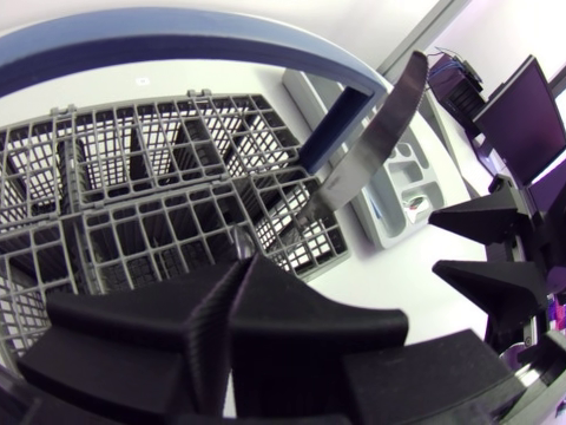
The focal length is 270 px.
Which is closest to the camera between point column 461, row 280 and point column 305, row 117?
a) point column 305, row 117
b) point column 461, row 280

b

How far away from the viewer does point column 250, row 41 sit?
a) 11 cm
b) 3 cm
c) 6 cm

c

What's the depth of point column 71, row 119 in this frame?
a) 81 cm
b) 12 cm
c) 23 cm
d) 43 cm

b

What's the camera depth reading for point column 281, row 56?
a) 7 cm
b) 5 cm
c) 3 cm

a

